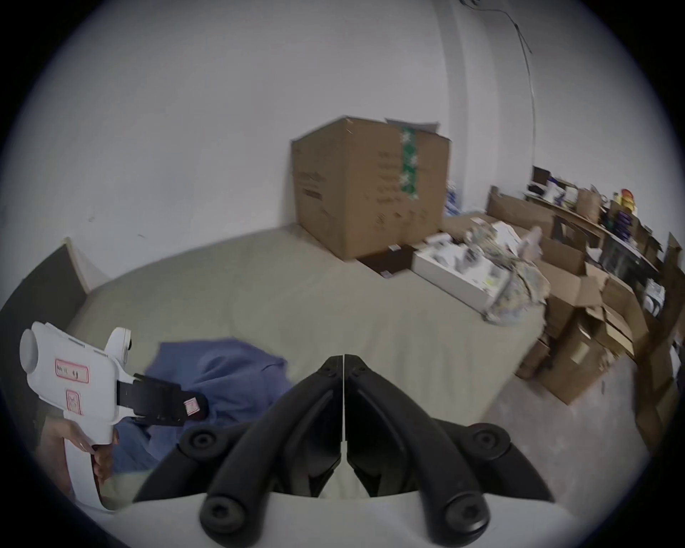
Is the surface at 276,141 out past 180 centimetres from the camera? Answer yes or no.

no

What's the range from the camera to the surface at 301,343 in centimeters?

~40.2 centimetres

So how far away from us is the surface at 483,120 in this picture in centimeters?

~136.7 centimetres

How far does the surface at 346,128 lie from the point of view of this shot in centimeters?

~50.3 centimetres

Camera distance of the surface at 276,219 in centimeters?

~111.8 centimetres

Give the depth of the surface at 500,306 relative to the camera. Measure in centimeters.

~42.7 centimetres

